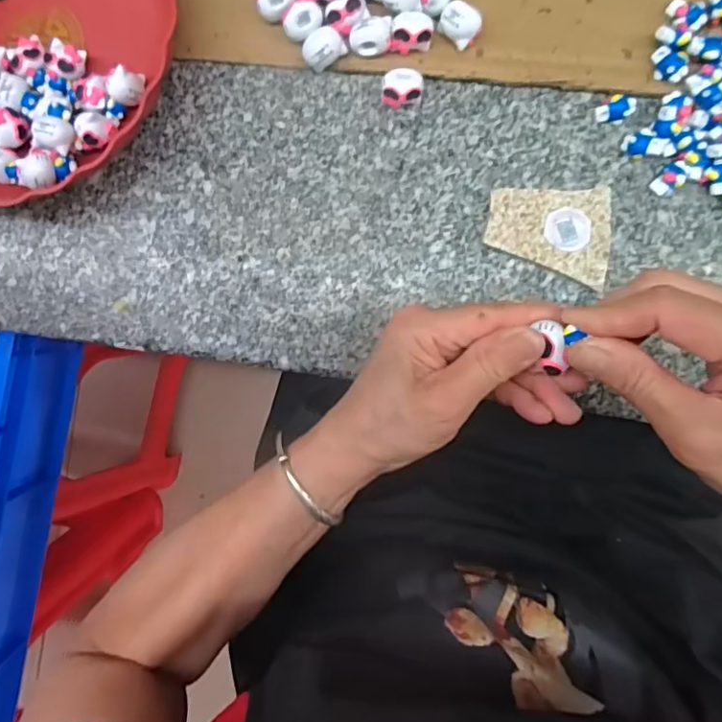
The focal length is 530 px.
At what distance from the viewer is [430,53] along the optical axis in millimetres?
327

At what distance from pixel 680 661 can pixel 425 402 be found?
0.987 feet

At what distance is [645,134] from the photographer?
12.87 inches

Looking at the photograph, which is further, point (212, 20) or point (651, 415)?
point (212, 20)

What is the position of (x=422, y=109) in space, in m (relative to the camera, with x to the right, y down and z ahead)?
(0.039, -0.166, 0.339)

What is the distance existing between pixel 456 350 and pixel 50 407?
1.652ft

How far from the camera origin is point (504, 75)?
1.079ft

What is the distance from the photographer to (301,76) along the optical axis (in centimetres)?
33.8

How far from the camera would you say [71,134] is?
31.5 cm

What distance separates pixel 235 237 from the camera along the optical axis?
0.346 metres

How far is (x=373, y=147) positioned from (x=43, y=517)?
56.8 centimetres

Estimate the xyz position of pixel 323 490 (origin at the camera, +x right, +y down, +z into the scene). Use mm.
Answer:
(-22, 66, 293)

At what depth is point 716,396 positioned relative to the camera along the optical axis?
228 mm

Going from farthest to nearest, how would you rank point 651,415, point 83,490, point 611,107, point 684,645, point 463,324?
point 83,490, point 684,645, point 611,107, point 463,324, point 651,415

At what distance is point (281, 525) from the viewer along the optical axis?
0.969ft

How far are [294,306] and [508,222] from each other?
0.144 m

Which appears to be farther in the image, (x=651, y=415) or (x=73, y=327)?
(x=73, y=327)

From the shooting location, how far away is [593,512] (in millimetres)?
429

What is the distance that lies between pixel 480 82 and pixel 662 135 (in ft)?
0.366

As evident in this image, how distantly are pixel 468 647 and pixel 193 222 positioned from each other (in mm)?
289

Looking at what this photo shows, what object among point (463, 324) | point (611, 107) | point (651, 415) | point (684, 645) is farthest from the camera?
point (684, 645)

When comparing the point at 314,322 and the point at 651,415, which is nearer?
the point at 651,415

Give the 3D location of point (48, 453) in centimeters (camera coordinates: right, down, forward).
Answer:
(-36.3, 10.4, 59.7)
